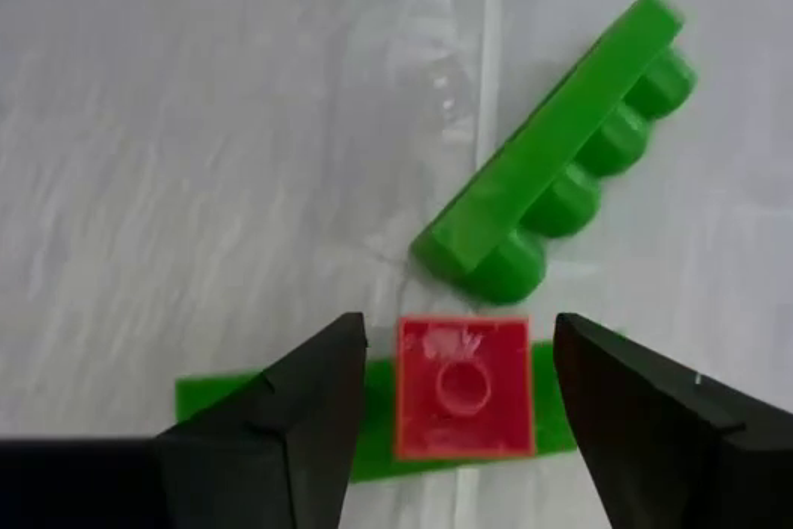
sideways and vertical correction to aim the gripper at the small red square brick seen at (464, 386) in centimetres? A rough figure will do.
0 cm right, 1 cm down
